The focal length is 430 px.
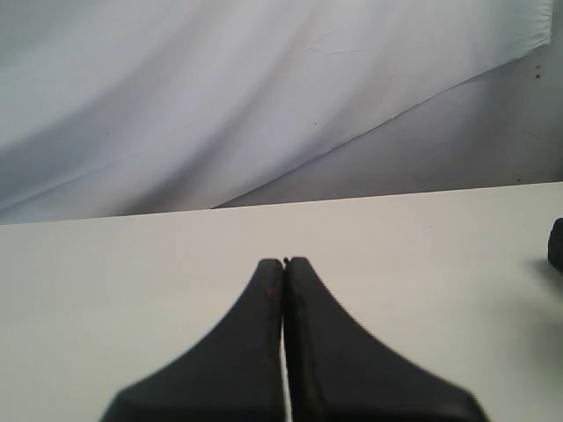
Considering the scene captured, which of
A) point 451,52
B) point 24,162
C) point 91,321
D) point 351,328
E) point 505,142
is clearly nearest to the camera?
point 351,328

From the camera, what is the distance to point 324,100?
910 mm

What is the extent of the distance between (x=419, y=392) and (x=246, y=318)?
3.6 centimetres

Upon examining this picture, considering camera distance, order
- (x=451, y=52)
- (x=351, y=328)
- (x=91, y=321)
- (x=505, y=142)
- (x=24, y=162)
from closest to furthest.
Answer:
(x=351, y=328), (x=91, y=321), (x=24, y=162), (x=451, y=52), (x=505, y=142)

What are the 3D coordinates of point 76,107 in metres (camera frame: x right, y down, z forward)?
(-0.382, -0.157, 0.818)

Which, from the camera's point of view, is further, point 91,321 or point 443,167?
point 443,167

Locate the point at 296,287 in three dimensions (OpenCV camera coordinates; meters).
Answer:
(0.004, 0.022, 0.097)

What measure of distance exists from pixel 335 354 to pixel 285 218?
589mm

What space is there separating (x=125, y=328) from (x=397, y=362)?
43.1 cm

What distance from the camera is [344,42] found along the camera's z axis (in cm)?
87.2

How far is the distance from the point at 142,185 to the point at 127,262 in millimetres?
372

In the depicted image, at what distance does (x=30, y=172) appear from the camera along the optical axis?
0.848m

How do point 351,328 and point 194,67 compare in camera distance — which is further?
point 194,67

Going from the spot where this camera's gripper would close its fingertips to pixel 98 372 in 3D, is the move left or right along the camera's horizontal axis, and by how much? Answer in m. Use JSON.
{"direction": "left", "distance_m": 0.164}

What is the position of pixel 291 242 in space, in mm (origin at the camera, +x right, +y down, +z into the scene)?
(16, 70, 592)

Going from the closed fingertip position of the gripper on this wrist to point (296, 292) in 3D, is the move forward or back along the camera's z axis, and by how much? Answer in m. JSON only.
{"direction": "back", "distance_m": 0.024}

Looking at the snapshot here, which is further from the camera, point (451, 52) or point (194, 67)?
point (451, 52)

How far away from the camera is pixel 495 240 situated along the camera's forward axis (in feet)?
1.879

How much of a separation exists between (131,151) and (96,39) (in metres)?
0.215

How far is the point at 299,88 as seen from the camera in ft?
2.922

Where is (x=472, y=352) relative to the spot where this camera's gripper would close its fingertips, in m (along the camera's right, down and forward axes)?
(0.172, 0.113, 0.274)

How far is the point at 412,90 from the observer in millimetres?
932

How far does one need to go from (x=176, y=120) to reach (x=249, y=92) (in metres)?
0.156

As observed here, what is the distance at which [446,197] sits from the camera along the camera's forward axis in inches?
27.80

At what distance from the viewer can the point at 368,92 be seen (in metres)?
0.920

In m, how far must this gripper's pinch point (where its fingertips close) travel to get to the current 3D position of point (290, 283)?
0.023

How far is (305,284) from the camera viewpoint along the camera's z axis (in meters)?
0.099
